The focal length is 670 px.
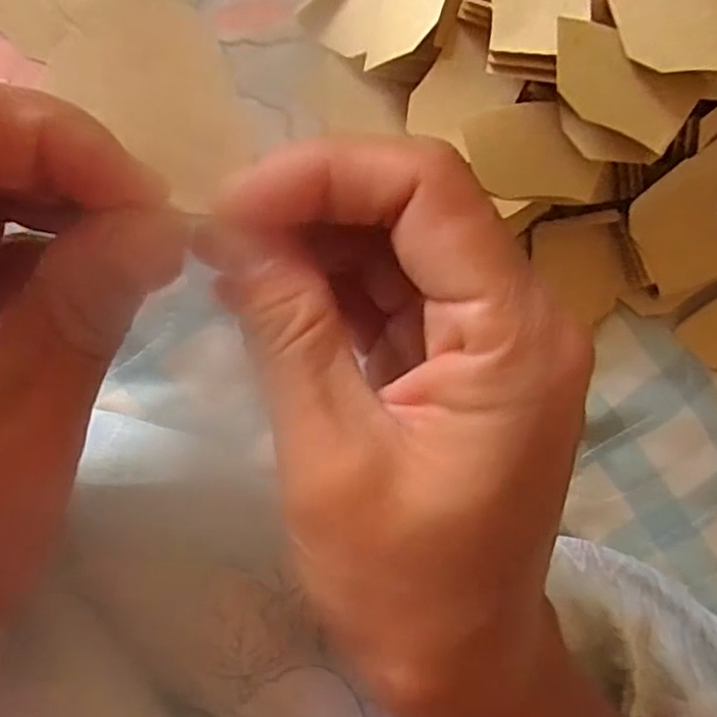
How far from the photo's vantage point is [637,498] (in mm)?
243

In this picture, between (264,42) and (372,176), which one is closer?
(372,176)

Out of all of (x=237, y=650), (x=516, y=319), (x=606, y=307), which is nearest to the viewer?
(x=516, y=319)

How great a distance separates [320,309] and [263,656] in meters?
0.103

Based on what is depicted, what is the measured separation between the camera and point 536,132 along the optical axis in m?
0.197

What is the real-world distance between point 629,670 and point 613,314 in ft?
0.397

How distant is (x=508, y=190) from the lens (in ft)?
0.662

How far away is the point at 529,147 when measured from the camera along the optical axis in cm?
19.8

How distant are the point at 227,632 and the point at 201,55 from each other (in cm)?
17.4

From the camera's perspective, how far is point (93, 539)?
0.176 meters

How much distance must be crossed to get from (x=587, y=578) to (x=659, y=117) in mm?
144

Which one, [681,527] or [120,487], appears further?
[681,527]

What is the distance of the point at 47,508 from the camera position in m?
0.129

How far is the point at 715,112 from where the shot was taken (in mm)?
208

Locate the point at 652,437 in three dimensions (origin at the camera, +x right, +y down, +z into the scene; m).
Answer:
(0.104, 0.028, 0.238)

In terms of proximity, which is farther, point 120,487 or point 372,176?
point 120,487

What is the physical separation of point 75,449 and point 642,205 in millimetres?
182

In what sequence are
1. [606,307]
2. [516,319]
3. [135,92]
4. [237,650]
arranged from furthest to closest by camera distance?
1. [606,307]
2. [135,92]
3. [237,650]
4. [516,319]

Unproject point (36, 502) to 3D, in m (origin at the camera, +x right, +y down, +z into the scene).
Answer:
(-0.062, 0.028, 0.126)

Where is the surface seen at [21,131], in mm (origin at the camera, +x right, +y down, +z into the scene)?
(-55, -37, 109)

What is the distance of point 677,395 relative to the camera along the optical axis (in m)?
0.238

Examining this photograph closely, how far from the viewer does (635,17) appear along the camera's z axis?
0.604 feet

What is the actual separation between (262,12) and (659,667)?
0.259 meters
